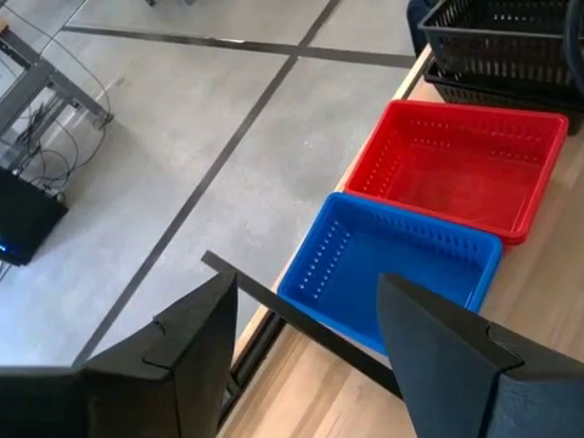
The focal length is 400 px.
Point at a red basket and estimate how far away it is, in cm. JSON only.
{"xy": [455, 163], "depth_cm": 40.2}
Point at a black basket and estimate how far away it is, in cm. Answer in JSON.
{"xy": [479, 38], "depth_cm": 37.8}
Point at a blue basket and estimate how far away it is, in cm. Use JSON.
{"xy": [371, 239], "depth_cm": 39.9}
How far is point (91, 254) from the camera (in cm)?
233.6
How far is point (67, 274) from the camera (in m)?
2.360
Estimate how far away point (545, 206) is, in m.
0.354
